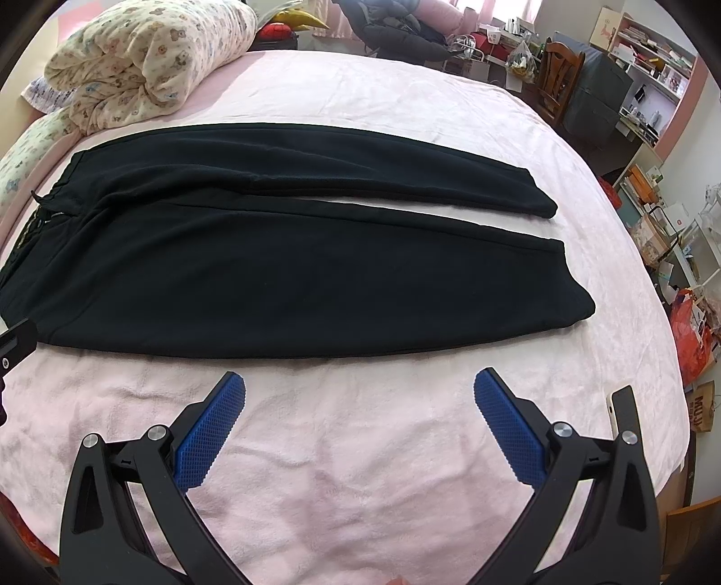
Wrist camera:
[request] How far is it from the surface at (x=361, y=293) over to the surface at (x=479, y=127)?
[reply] 569mm.
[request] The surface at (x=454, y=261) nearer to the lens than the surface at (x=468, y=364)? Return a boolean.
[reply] False
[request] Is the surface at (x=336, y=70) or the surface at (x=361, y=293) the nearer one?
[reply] The surface at (x=361, y=293).
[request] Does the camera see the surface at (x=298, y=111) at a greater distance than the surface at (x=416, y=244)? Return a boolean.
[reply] True
